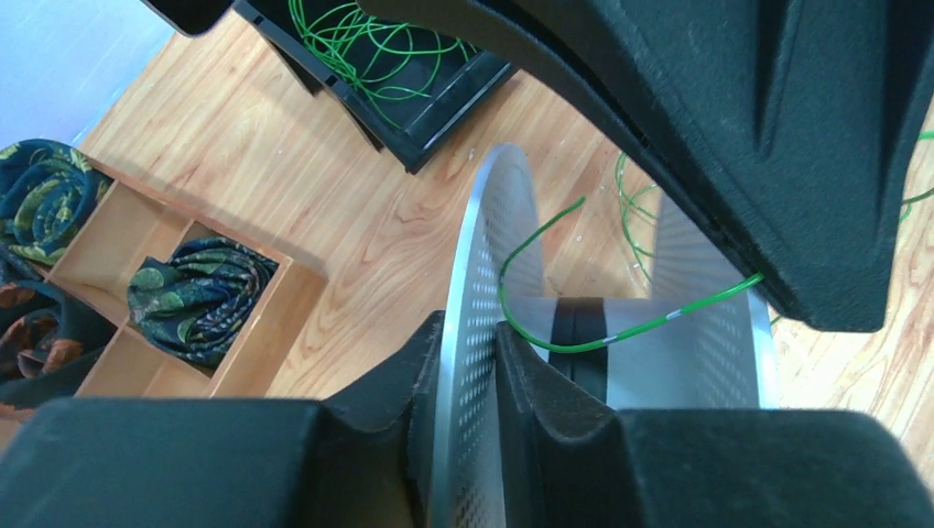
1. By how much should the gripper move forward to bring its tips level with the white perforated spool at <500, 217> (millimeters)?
~29 mm.
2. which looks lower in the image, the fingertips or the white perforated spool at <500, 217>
The fingertips.
